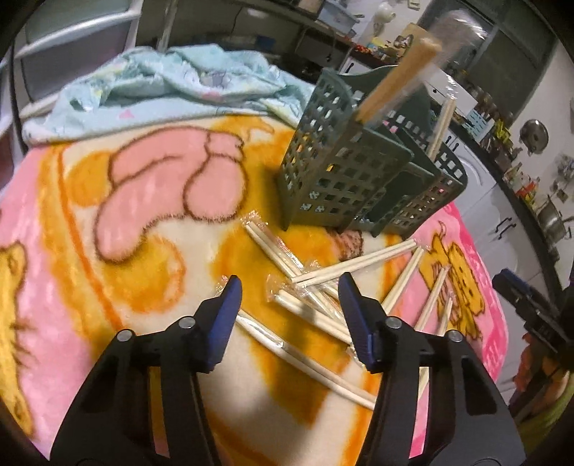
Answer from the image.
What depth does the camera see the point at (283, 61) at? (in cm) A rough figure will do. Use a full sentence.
The point at (283, 61) lies at roughly 105 cm from the camera.
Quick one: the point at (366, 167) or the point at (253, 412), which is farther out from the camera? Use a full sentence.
Of the two, the point at (253, 412) and the point at (366, 167), the farther is the point at (366, 167).
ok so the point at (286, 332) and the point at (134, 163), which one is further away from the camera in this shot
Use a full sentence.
As for the point at (286, 332) and the point at (134, 163), the farther away is the point at (134, 163).
